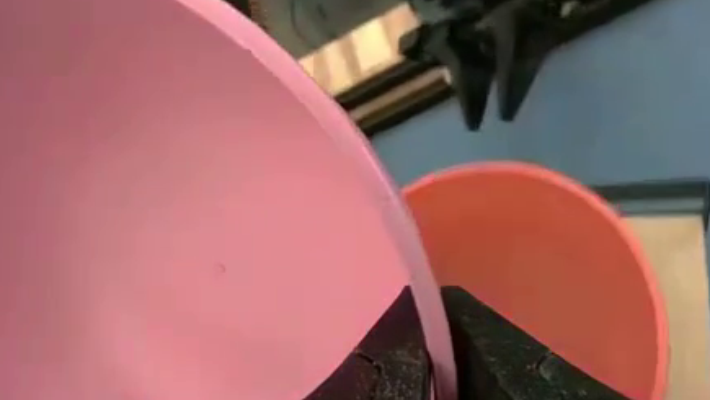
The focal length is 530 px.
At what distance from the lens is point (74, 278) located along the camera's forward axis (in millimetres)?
143

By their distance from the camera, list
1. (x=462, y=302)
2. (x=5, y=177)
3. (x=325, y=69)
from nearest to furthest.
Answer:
1. (x=462, y=302)
2. (x=5, y=177)
3. (x=325, y=69)

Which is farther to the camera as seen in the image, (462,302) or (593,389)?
(462,302)

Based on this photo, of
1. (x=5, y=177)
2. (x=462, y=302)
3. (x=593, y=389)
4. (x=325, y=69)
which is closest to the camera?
(x=593, y=389)

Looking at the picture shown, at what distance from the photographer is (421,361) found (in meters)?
0.071

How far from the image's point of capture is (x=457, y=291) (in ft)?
0.333

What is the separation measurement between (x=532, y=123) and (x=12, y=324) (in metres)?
0.509

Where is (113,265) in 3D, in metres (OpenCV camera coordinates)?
(-0.063, 0.017, 0.142)

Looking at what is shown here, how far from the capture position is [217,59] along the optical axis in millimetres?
104

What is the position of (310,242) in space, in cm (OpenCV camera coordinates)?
(-1.0, 1.0, 11.8)

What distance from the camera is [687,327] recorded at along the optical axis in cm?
27.3

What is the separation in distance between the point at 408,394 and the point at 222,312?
0.283 ft

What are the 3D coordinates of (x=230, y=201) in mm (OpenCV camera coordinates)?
(-29, 0, 125)

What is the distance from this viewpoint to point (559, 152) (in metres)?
0.524

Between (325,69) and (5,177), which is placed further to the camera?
(325,69)

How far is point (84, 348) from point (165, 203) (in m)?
0.050

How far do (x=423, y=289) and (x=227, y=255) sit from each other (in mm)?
66

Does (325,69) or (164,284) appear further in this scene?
(325,69)

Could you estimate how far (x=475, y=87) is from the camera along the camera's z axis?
0.424m

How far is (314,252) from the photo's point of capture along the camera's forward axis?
0.119 metres

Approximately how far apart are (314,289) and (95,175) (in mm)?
61

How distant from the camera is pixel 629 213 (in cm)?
29.5
